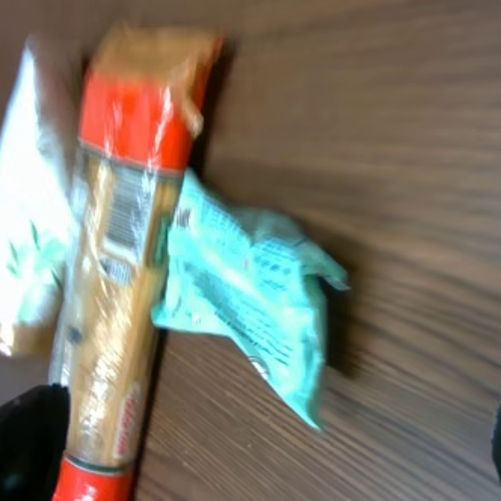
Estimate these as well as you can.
**Question:** How far should I advance the hand so its fingertips are level with the barcode near column 133, row 193 (centimetres)? A rough figure will do. Just the number.
**Answer:** 17

**Question:** Left/right offset of the barcode near column 133, row 193 with respect to the end effector (centimetres)? A rough figure will do. Just the number. Count right as positive.
**Answer:** -8

**Question:** my fingertips and the teal packet: how far apart (centimetres)? A rough figure will do. Just the number.
**Answer:** 11

